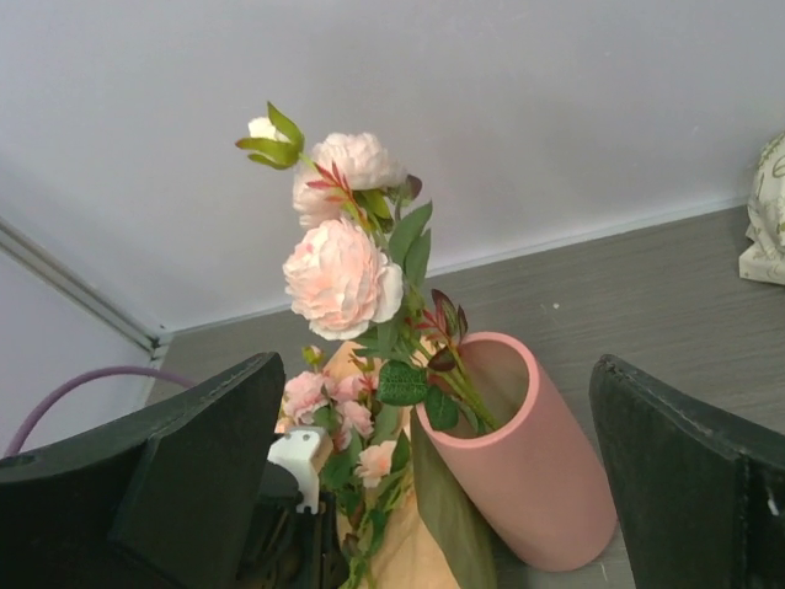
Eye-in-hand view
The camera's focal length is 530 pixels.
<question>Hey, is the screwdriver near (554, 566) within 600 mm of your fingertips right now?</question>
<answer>I can't answer that: there isn't a screwdriver in the photo.</answer>
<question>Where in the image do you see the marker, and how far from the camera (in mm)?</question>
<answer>I can't find the marker in this picture.</answer>
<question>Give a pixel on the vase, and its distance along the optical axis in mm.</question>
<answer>(544, 481), 374 mm</answer>
